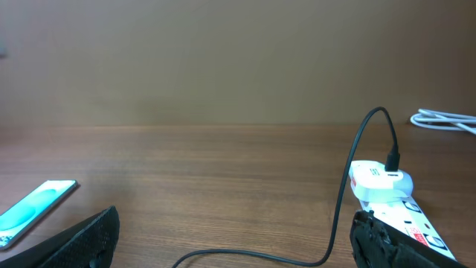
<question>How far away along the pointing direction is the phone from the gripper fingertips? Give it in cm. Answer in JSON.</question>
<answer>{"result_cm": 21.4}</answer>
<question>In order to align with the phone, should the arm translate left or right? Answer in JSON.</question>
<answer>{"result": "left"}</answer>
